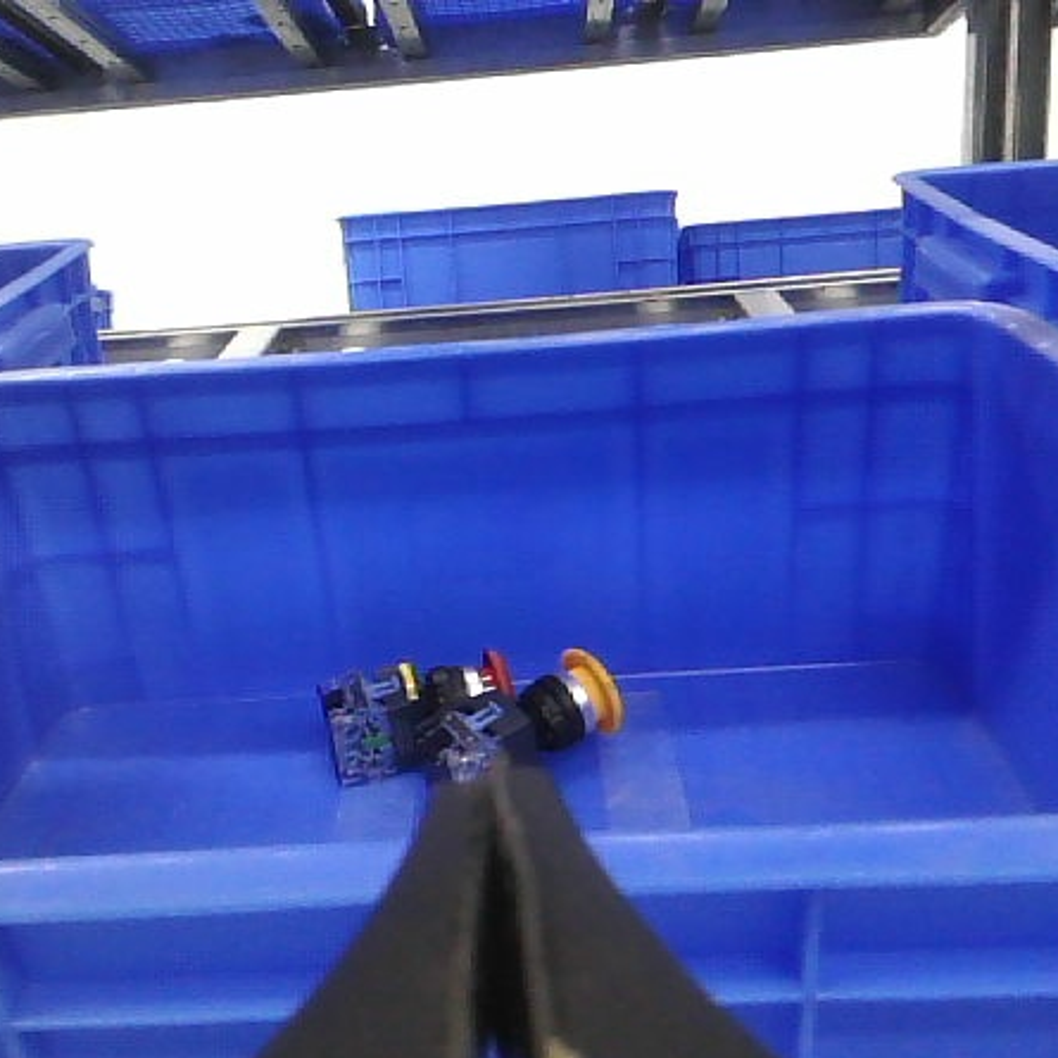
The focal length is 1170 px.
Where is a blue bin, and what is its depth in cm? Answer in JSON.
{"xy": [602, 243], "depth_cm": 152.4}
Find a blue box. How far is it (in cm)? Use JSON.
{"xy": [823, 243], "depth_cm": 186.3}
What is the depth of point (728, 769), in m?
0.478
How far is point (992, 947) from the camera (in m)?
0.197
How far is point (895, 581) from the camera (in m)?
0.511
